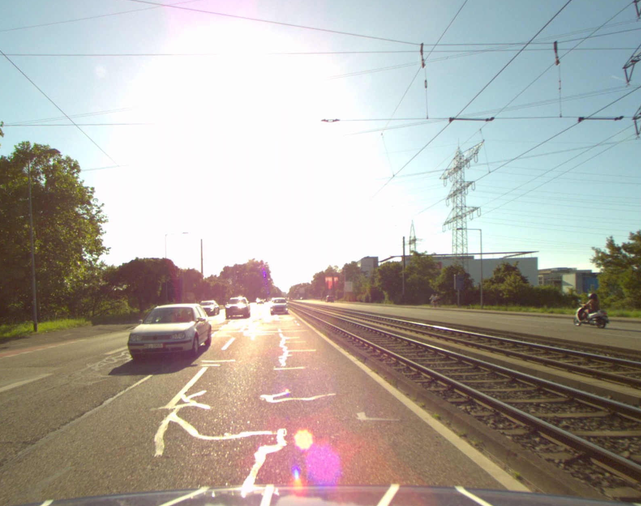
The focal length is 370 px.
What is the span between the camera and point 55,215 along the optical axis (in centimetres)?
1949

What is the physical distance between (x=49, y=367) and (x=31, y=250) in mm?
14436

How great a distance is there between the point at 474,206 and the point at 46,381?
79.9 meters

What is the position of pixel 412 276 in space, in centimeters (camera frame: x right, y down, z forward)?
(1434, 416, 6246)

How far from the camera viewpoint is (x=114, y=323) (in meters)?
22.8

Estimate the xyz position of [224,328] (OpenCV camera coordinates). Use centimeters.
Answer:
(-526, 407, 1898)

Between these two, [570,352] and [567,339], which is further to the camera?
[567,339]

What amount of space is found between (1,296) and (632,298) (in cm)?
4515

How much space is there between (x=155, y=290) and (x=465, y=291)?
37.1 meters

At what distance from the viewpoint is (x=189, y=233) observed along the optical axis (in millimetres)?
38588

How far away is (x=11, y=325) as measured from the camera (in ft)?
59.7

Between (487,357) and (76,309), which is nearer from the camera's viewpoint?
(487,357)

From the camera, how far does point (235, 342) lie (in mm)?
12924

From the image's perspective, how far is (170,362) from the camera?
29.8ft

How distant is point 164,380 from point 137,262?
29007 mm

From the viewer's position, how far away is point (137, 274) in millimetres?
31728

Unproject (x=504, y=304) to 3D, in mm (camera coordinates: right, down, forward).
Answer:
(19279, 5888, 42503)

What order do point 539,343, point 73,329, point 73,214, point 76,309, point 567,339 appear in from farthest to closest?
point 76,309, point 73,214, point 73,329, point 567,339, point 539,343

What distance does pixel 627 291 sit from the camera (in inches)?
1275

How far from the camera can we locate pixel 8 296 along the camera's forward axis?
21058mm

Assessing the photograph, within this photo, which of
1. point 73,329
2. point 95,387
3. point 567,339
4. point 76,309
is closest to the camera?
point 95,387

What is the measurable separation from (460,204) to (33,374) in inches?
3434

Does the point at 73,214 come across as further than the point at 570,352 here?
Yes
